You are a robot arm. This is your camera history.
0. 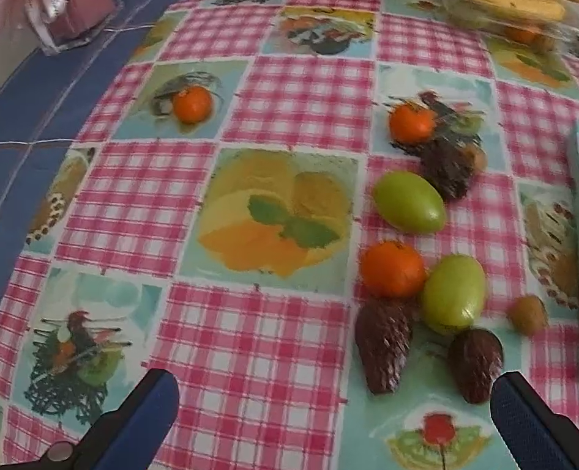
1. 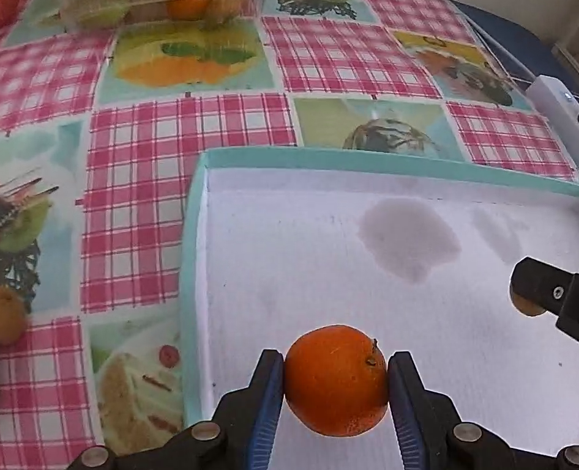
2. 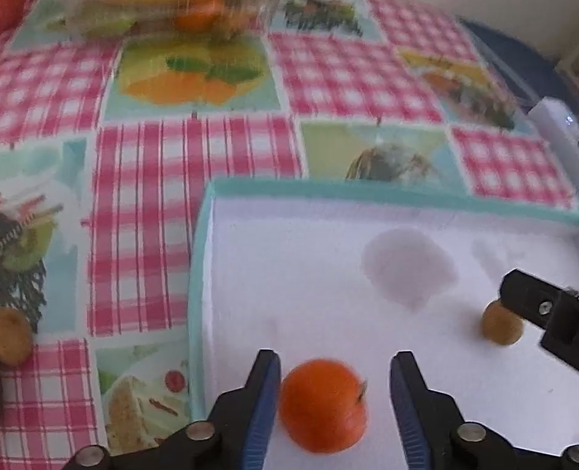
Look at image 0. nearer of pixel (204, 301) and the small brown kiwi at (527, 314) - The small brown kiwi at (527, 314).
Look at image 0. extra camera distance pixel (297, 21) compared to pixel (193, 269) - 139 mm.
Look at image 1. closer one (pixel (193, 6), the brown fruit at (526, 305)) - The brown fruit at (526, 305).
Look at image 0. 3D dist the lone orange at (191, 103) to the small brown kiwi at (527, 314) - 309 mm.
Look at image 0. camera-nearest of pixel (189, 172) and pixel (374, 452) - Pixel (374, 452).
